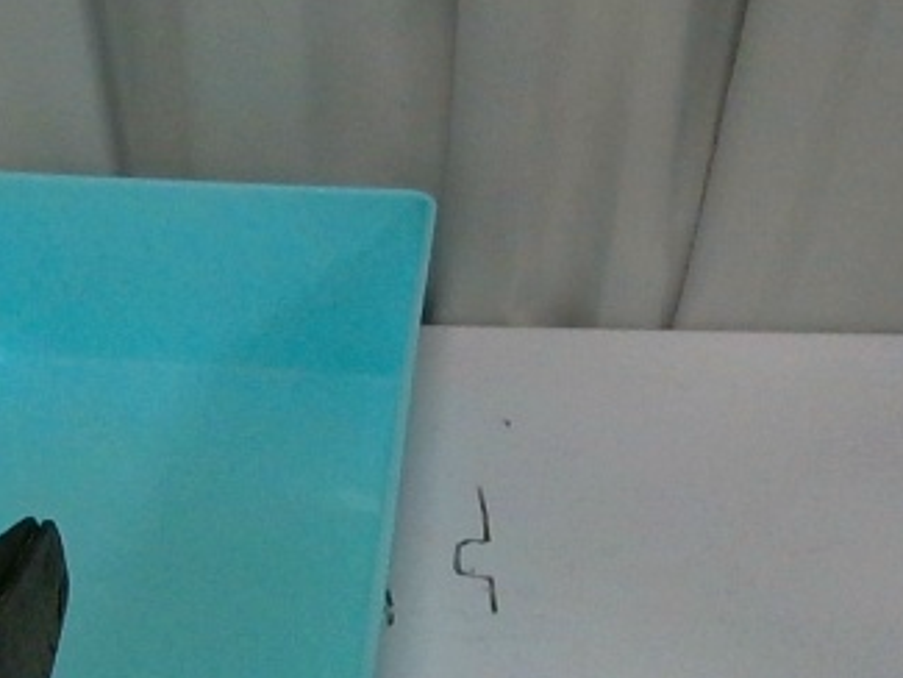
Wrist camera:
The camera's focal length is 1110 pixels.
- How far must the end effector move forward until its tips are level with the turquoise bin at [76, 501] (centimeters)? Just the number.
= 28.8
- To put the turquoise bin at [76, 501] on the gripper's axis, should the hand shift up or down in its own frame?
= down
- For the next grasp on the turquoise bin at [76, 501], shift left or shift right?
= left
